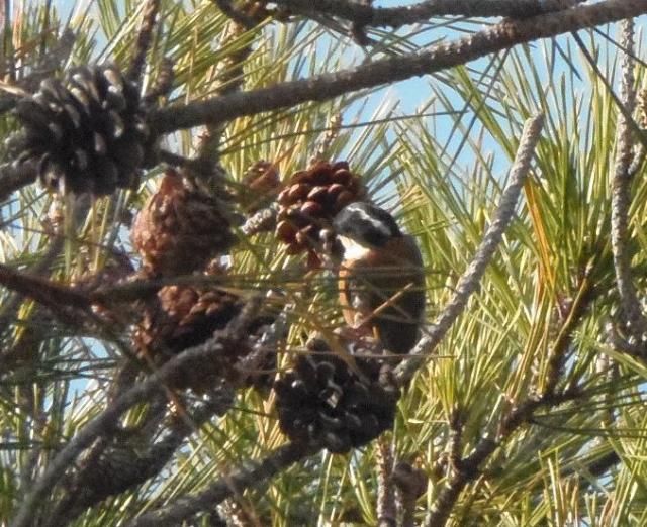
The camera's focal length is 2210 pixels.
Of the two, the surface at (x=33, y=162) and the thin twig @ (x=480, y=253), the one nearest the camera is the surface at (x=33, y=162).
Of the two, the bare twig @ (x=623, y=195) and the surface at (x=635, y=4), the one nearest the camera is the surface at (x=635, y=4).
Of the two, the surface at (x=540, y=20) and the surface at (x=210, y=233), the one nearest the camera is the surface at (x=540, y=20).
